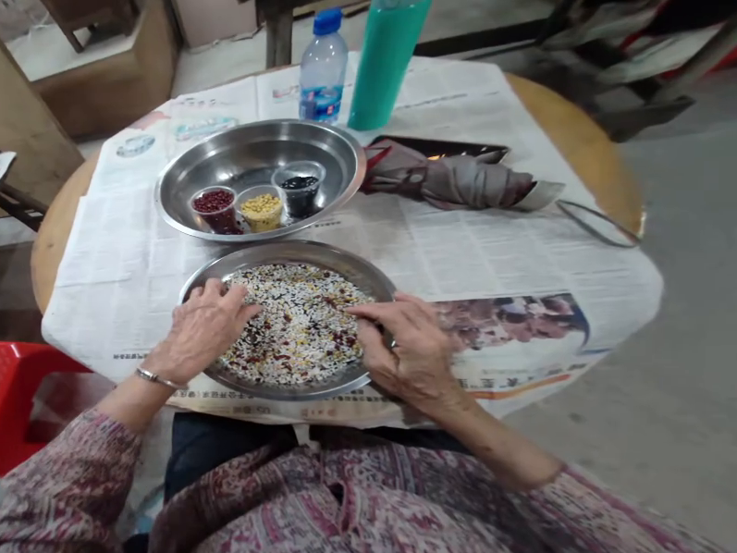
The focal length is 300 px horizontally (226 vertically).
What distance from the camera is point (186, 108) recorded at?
0.573 meters

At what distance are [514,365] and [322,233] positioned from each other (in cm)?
27.5

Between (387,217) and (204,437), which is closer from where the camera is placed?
(204,437)

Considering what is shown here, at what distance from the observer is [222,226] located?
398 mm

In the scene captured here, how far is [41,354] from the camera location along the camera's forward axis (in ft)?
1.112

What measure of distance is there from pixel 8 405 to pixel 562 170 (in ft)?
3.034

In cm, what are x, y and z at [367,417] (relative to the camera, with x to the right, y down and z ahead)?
(0.2, 19.1, 33.6)

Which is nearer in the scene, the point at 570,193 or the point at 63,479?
the point at 63,479

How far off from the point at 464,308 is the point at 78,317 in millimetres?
500

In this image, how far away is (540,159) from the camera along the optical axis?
54.7 centimetres

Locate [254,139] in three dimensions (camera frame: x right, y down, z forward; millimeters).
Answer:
(-136, -244, 394)

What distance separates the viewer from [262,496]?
279mm

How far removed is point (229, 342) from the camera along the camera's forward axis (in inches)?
10.65

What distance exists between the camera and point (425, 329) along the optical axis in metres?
0.316

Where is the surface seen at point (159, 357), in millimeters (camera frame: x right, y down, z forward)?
(-170, 99, 219)

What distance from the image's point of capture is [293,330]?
0.354 metres

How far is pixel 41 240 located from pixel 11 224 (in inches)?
47.95

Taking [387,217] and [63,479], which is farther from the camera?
[387,217]

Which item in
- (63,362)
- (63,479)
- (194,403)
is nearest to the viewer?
(63,479)

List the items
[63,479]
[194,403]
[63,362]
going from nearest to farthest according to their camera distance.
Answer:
[63,479]
[194,403]
[63,362]

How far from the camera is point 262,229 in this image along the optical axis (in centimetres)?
39.8

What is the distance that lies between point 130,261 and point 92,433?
12.83 inches

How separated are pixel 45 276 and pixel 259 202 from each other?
40.7cm
